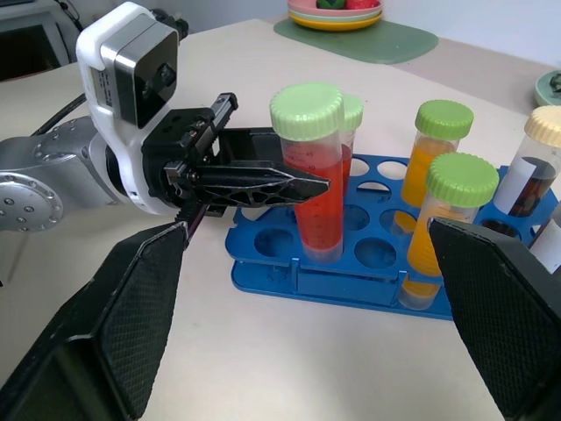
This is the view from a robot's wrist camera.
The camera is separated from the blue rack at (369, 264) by 22.7 cm.
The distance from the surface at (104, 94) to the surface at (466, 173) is 17.8 cm.
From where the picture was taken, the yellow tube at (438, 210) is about 18.5 cm away.
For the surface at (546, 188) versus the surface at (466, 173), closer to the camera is the surface at (466, 173).
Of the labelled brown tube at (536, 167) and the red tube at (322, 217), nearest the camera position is the red tube.
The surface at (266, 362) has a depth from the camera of 22.3 cm.
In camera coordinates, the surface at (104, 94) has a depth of 15.4 cm.
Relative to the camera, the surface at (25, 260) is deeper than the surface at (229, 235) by 4.7 cm.
